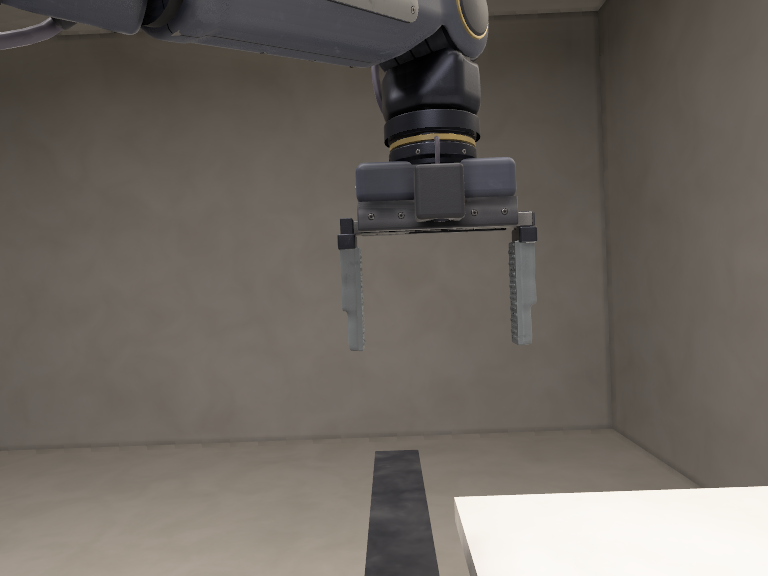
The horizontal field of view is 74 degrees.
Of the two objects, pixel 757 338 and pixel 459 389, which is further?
pixel 459 389

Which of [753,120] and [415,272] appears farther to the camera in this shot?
[415,272]

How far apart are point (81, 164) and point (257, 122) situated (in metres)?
1.426

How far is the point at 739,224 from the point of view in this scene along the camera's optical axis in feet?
8.085

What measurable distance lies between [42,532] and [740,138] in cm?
397.6

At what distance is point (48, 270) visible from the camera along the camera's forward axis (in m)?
4.035

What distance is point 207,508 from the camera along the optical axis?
283.7 centimetres

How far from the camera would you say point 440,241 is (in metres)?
3.997

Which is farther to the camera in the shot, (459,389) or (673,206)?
(459,389)

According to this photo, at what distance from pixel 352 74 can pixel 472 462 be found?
3.001 meters

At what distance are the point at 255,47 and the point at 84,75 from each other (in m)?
4.656

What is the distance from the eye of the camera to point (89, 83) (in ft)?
13.170

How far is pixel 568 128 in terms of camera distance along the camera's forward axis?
3.976m

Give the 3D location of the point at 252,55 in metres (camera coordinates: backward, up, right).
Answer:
(-3.997, 1.816, -1.027)

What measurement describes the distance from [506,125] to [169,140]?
103.85 inches

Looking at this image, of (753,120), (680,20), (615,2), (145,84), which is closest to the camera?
(753,120)

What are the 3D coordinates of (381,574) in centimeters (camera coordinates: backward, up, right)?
(-41.2, -23.1, -0.2)

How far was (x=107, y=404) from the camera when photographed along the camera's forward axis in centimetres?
404.3

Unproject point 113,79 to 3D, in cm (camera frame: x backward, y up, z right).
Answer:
(-401.2, 163.5, -212.1)

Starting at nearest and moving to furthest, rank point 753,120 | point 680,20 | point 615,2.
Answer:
point 753,120 → point 680,20 → point 615,2

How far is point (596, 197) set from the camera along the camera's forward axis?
398.0 cm

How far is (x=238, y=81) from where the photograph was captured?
400.1cm

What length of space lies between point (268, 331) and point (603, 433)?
8.827ft
